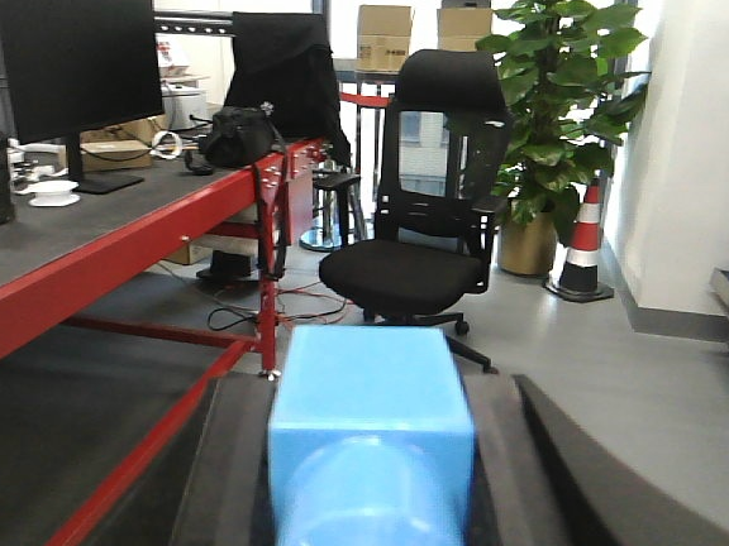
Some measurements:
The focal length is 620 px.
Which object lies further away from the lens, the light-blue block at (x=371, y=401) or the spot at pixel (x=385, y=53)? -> spot at pixel (x=385, y=53)
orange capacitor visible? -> No
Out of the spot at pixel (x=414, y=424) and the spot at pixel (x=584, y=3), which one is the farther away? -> spot at pixel (x=584, y=3)
